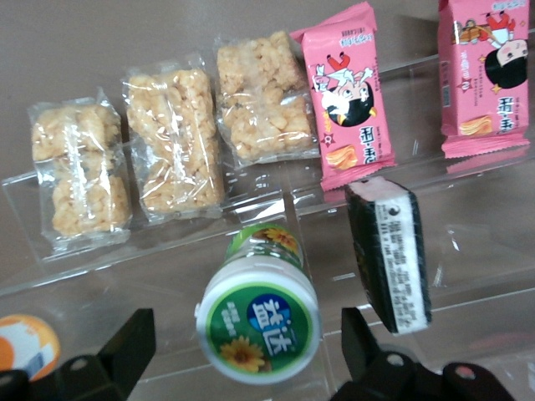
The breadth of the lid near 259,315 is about 53 mm.
